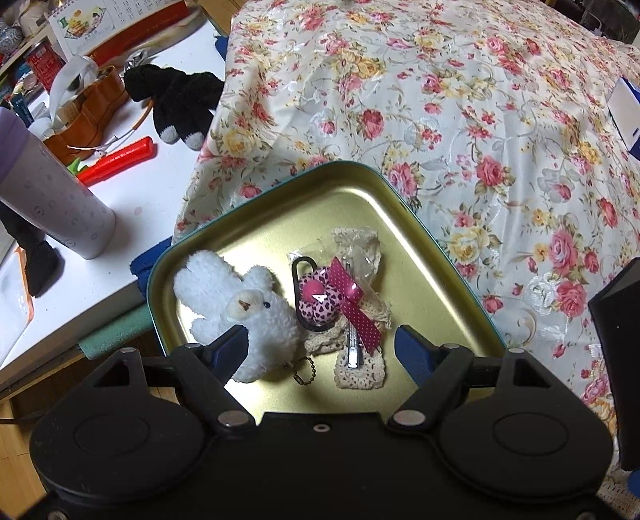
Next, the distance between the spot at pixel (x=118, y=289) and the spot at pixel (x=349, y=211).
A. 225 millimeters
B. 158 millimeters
A
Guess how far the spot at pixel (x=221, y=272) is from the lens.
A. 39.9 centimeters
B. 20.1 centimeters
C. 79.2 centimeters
B
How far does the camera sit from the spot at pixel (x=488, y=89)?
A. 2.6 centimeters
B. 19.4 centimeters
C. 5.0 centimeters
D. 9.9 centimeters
B
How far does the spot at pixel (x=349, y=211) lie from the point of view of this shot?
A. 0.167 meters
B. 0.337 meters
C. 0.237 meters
C
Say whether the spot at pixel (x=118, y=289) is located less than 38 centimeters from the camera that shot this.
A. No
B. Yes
B
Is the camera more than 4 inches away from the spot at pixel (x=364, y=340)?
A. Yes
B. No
A
